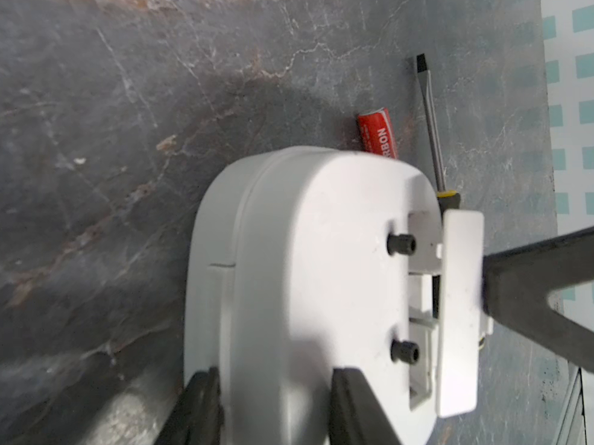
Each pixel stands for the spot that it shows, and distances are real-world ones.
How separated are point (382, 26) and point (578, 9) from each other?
51.7cm

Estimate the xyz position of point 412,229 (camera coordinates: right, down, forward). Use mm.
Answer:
(37, 1, 136)

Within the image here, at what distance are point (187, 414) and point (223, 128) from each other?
0.07 m

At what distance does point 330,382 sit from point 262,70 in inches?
3.66

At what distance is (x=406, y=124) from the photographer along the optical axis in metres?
0.22

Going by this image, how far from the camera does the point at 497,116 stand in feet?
1.16

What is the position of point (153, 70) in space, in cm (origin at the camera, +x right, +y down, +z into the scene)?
(-3.9, -3.9, 10.4)

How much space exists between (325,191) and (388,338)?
0.05m

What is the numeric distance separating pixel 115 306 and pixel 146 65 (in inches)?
2.31

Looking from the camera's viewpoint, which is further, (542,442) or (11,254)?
(542,442)

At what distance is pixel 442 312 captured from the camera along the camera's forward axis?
0.440 feet

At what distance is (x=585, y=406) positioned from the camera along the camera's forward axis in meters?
0.65

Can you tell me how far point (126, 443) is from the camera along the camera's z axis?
10.4 cm

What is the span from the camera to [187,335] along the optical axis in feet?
0.37

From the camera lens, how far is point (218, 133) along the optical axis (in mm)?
122

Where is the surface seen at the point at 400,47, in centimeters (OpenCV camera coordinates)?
(5.5, -9.0, 21.5)

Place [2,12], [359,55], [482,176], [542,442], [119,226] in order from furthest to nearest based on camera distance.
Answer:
1. [542,442]
2. [482,176]
3. [359,55]
4. [119,226]
5. [2,12]

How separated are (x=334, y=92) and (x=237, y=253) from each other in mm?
95

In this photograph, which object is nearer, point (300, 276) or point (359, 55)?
point (300, 276)

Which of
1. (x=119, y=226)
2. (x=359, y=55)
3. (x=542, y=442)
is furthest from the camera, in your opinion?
(x=542, y=442)

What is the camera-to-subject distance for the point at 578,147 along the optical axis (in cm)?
58.3

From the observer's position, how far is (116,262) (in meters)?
0.10

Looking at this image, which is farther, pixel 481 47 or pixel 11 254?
pixel 481 47
